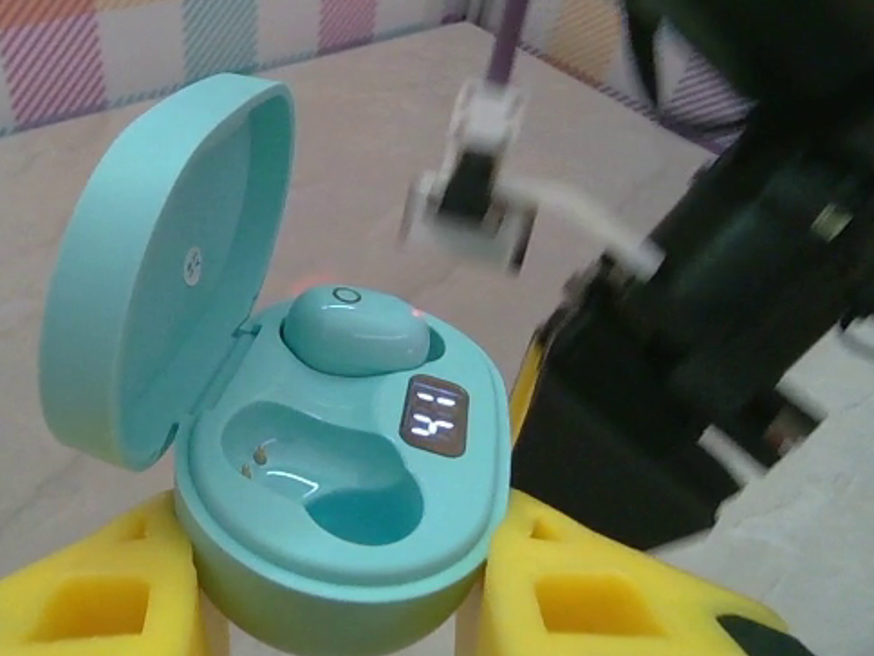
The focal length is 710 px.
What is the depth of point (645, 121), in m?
0.765
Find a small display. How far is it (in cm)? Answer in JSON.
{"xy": [432, 427], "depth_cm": 9.1}
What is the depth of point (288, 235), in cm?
54.9
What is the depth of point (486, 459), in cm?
8.6
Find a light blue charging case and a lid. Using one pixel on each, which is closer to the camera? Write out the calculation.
Light blue charging case: pixel (204, 371), depth ≈ 9.4 cm
Lid: pixel (112, 376), depth ≈ 6.7 cm
Compare the depths: 6.7 < 9.4
Answer: lid
